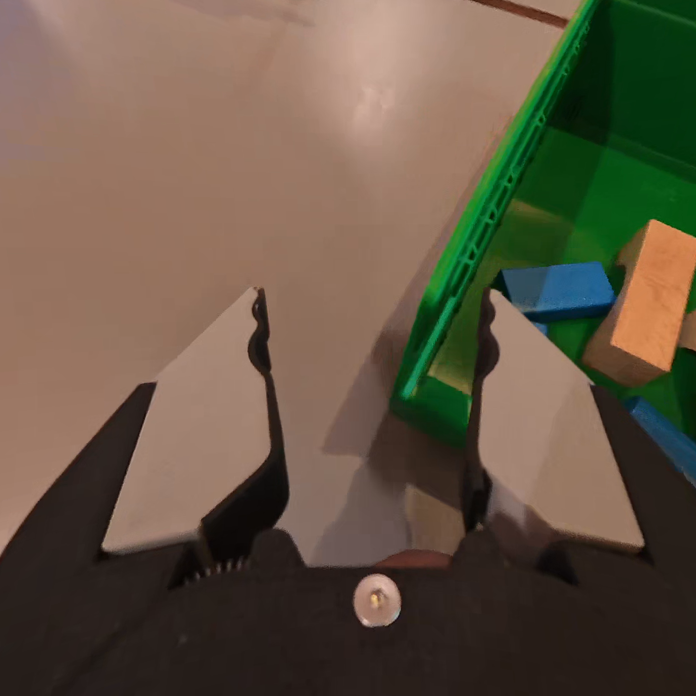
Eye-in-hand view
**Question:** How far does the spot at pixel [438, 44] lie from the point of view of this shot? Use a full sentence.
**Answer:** As far as I can tell, the spot at pixel [438, 44] is 32.5 centimetres from the camera.

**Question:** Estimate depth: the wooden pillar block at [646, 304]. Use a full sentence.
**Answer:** Looking through the camera, the wooden pillar block at [646, 304] is about 19.1 centimetres away.

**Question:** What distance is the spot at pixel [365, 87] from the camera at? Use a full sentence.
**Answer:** The spot at pixel [365, 87] has a depth from the camera of 30.0 centimetres.

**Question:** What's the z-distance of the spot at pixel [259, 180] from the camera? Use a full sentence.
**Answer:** From where the picture was taken, the spot at pixel [259, 180] is about 26.2 centimetres away.

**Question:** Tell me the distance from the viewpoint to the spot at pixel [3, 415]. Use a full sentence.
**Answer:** Seen from the camera, the spot at pixel [3, 415] lies at a depth of 20.2 centimetres.

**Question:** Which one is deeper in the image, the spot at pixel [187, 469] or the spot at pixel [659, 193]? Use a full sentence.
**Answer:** Measured from the camera, the farther of the spot at pixel [659, 193] and the spot at pixel [187, 469] is the spot at pixel [659, 193].

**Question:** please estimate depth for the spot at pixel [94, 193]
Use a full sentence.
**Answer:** The camera is separated from the spot at pixel [94, 193] by 25.4 centimetres.

